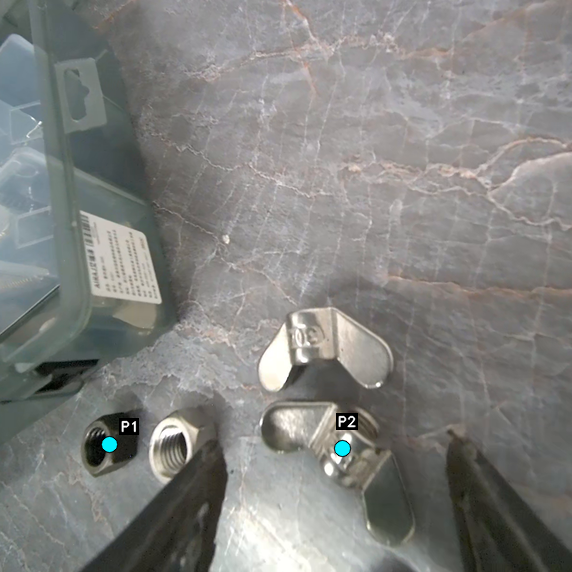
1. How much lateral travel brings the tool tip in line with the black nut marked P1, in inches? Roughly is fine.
Estimate: 4 inches to the left.
